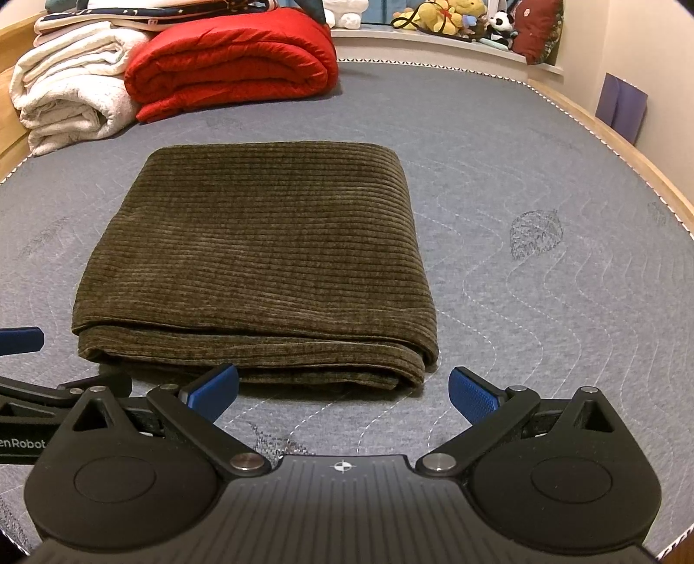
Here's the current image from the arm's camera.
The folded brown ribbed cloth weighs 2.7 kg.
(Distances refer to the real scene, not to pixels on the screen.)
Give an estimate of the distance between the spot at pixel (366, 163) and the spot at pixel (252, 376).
They're about 22.0 cm apart.
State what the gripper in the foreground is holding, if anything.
Nothing; its jaws are open.
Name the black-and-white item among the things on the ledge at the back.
A panda stuffed toy.
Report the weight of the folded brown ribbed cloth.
The folded brown ribbed cloth weighs 2.7 kg.
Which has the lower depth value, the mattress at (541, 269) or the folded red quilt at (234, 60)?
Going with the mattress.
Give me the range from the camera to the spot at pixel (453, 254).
Roughly 34.2 cm from the viewpoint.
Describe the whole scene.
A black gripper with blue pads is in front of a folded, ribbed dark brown cloth lying on a grey padded surface. Behind it are folded bedding, including a red one and a white one, and a ledge with stuffed toys. Pale walls and wooden edging surround the surface.
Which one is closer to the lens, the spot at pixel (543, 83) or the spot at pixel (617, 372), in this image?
It looks like the spot at pixel (617, 372) is nearer.
